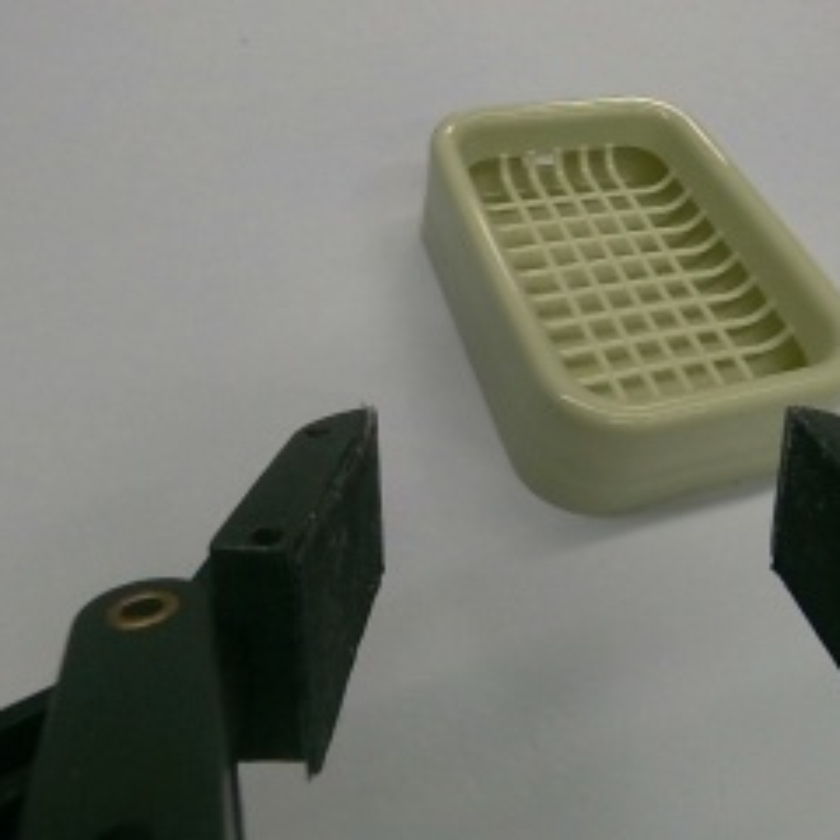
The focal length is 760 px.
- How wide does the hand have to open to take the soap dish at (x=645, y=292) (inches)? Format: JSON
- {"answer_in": 3.5}
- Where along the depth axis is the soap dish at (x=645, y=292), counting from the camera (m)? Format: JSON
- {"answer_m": 0.206}
